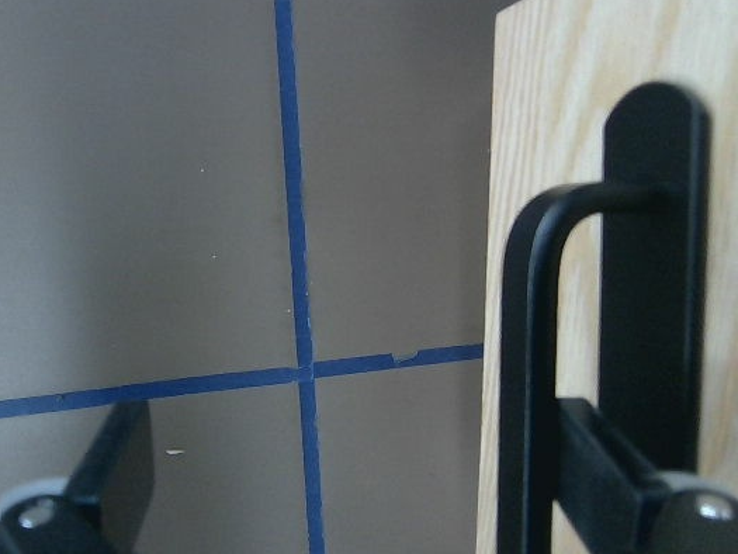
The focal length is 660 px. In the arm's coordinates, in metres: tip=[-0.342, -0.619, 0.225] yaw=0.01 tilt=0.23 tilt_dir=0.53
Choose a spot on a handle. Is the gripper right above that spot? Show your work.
Handle: pixel (534, 388)
Where the gripper would land: (251, 294)
Error right in the picture ~ 0.032 m
Error up in the picture ~ 0.014 m (measured in the arm's xy plane; from this camera angle, the point appears below the landing spot)
Picture right, in the arm's axes = (cos(yaw), sin(yaw)) = (cos(0.01), sin(0.01)) = (1.000, 0.010)
Picture up, in the arm's axes = (-sin(yaw), cos(yaw)) = (-0.010, 1.000)
Move = error right * picture right + error up * picture up = 0.032 * (1.000, 0.010) + 0.014 * (-0.010, 1.000) = (0.032, 0.014) m
Target = tip + move = (-0.342, -0.619) + (0.032, 0.014) = (-0.310, -0.605) m
Length of the move = sqrt(0.032**2 + 0.014**2) = 0.035 m
Lined up (within 0.02 m)? 0.035 >= 0.02, so no
